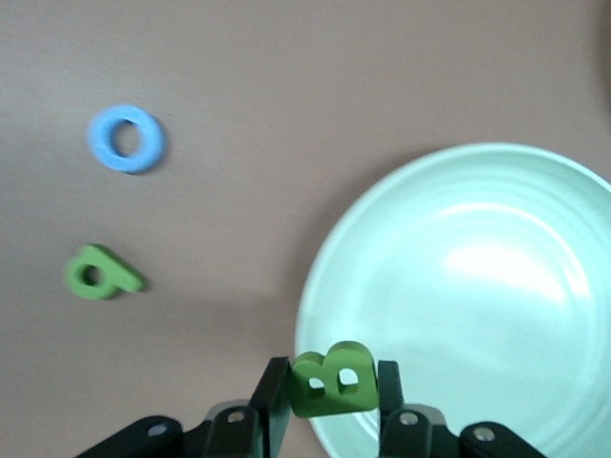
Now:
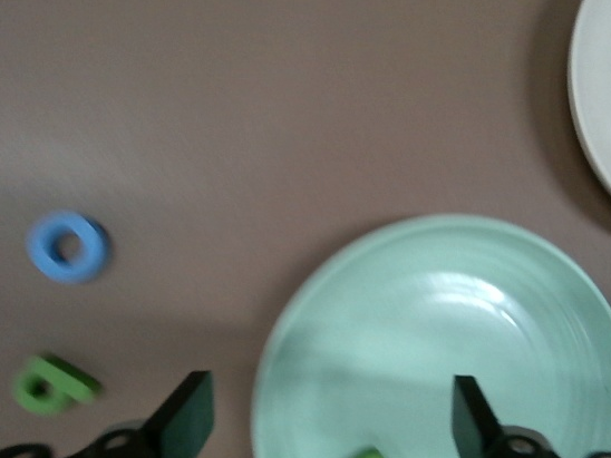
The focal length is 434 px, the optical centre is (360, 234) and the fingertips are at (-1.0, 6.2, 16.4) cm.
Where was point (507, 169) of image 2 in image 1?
[570, 111]
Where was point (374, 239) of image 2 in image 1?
[431, 158]
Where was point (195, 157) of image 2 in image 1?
[259, 67]
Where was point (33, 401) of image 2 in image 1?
[84, 286]
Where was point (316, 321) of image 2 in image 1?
[364, 236]
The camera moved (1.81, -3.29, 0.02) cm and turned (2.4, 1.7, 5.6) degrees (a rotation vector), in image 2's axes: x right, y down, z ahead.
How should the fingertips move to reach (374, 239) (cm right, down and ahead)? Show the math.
In image 1: (431, 158)
Lens distortion: small
Without the rotation = (431, 158) rotated by (-2.4, -1.7, -5.6) degrees = (411, 171)
Disparity in y = 171 − 239 = -68 px
Pixels from centre = 171 − 234 = -63 px
Depth = (focal length × move down − pixels from centre × move ahead) ÷ disparity = (434 × (-3.29) − (-63) × 0.02) ÷ (-68) = (-1427.86 − (-1.26)) ÷ (-68) = -1426.6 ÷ (-68) = 21.0 cm
Right of the camera = (x − centre x) × depth ÷ focal length = (374 − 360) × 21.0 ÷ 434 = 0.7 cm
Down from the camera = (y − centre y) × depth ÷ focal length = (239 − 234) × 21.0 ÷ 434 = 0.2 cm
Offset = (right, down, depth) − fingertips = (0.7, 0.2, 21.0) − (-1.0, 6.2, 16.4) = (1.7, -6.0, 4.6) cm
If I closed now, would that point be between the fingertips? no
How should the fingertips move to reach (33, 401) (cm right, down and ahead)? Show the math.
In image 1: (84, 286)
Lens distortion: small
Without the rotation = (84, 286) rotated by (-2.4, -1.7, -5.6) degrees = (71, 334)
Disparity in y = 334 − 401 = -67 px
Pixels from centre = 334 − 234 = 100 px
Depth = (focal length × move down − pixels from centre × move ahead) ÷ disparity = (434 × (-3.29) − 100 × 0.02) ÷ (-67) = (-1427.86 − 2) ÷ (-67) = -1429.86 ÷ (-67) = 21.3 cm
Right of the camera ≈ -16.2 cm
Down from the camera ≈ 8.3 cm
Offset = (right, down, depth) − fingertips = (-16.2, 8.3, 21.3) − (-1.0, 6.2, 16.4) = (-15.2, 2.1, 4.9) cm
If I closed now, would that point be between the fingertips? no
